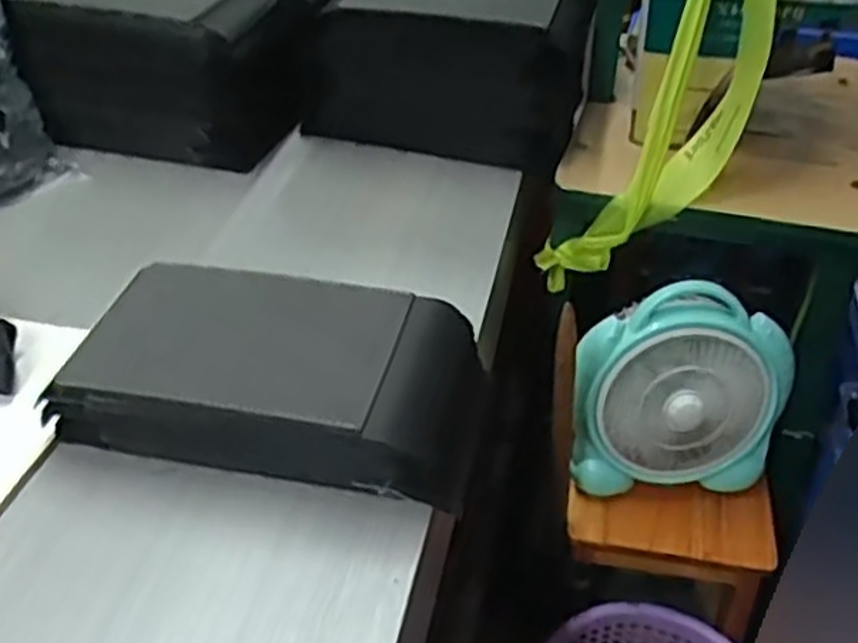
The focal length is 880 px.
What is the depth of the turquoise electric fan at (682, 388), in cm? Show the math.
Endpoints: (573, 388), (792, 388)
Actual size ≈ 24.2 cm
Size in the image = 792 − 573 = 219 px
Depth = focal length × actual size / size in the image = 880 × 24.2 / 219 = 97.2 cm
